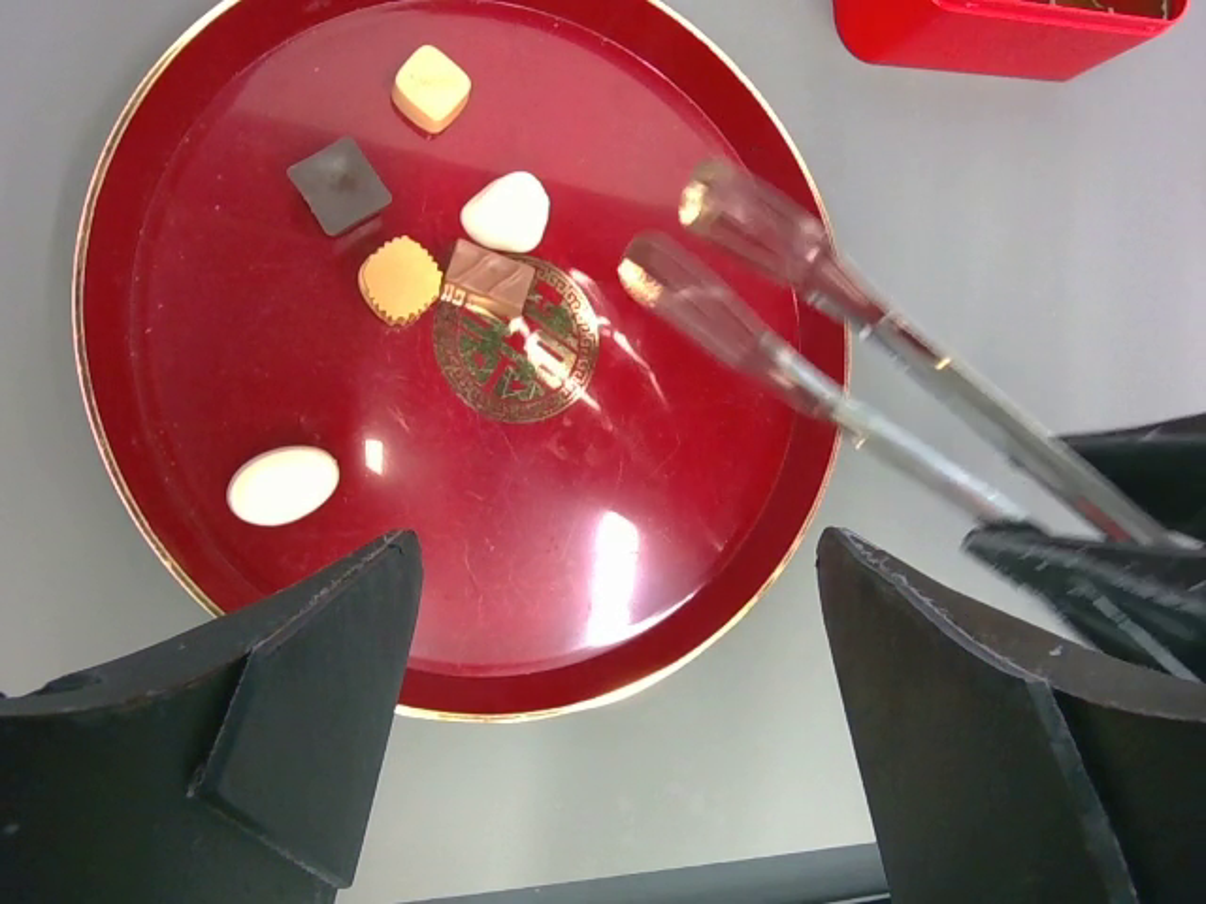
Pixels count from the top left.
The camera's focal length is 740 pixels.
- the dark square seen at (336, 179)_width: 2.6 cm
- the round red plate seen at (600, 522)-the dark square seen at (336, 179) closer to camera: the dark square
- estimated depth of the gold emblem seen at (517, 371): 30.5 cm
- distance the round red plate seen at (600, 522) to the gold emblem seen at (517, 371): 7.4 cm
